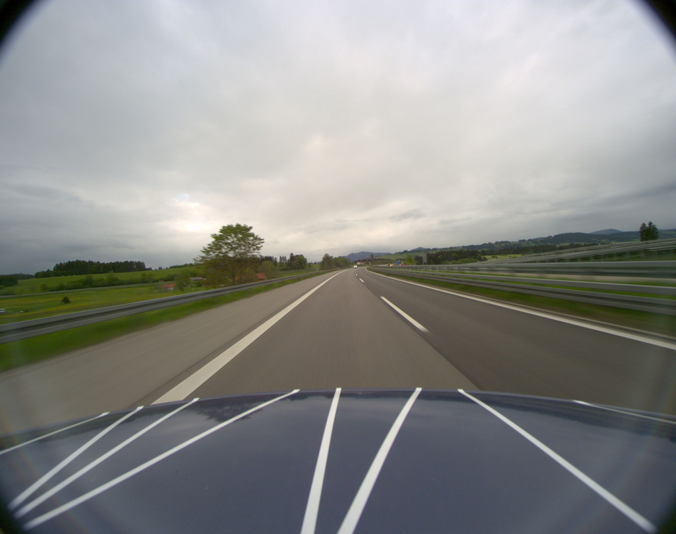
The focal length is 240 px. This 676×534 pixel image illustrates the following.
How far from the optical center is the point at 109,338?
5711 millimetres

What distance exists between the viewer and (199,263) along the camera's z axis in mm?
26357

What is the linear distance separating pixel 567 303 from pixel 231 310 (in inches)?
451

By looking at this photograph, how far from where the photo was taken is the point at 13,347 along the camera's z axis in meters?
3.97

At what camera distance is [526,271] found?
40.2 ft

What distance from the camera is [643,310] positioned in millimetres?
5157

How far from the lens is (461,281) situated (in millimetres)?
13086

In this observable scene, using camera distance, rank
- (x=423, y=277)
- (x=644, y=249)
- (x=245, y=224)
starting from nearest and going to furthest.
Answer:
(x=423, y=277)
(x=245, y=224)
(x=644, y=249)

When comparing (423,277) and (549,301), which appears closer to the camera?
(549,301)

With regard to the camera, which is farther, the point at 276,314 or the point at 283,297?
the point at 283,297

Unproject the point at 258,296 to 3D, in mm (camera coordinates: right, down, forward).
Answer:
(-4941, 1625, 14563)

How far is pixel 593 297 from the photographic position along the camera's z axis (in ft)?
22.9

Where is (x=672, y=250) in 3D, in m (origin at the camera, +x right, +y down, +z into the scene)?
(57.04, -3.20, 40.67)

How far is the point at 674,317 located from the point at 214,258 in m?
27.5

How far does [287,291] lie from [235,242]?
15967mm

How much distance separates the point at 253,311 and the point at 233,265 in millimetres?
21685

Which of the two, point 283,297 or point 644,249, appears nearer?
point 283,297

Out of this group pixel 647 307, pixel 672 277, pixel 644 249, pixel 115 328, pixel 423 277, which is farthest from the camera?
pixel 644 249

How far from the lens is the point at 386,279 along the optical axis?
26021 mm

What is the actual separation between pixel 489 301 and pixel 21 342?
1312 cm

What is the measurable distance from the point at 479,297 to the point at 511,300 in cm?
197

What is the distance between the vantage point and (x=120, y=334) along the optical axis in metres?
6.01

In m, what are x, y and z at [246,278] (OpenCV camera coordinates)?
(-10.54, 0.97, 27.05)
